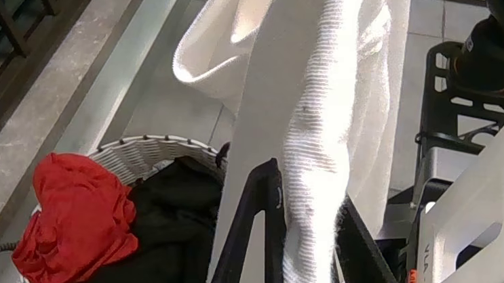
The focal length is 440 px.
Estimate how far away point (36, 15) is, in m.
0.873
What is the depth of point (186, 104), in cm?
115.7
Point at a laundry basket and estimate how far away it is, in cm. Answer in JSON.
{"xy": [129, 155], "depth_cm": 72.5}
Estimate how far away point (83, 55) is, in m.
0.893
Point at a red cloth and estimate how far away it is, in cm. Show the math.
Position in the image: (78, 238)
Edge pixels: (33, 215), (137, 242)
Apparent span = √((137 - 33)² + (242 - 215)²) = 107 px
Physical span ≈ 16.1 cm
Distance from the camera = focal length × physical span / apparent span = 440 × 16.1 / 107 = 66.2 cm
